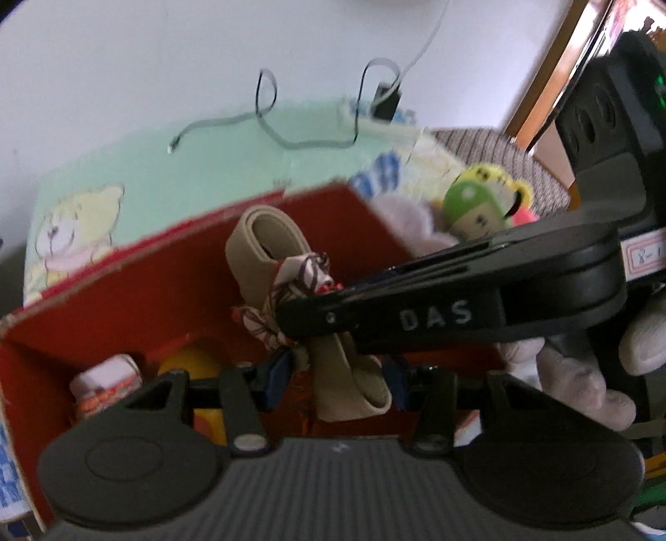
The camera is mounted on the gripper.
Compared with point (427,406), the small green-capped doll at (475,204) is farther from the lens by 0.25 m.
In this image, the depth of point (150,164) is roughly 0.39 m.
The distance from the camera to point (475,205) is 0.33 m.
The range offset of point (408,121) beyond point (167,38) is 0.24 m.
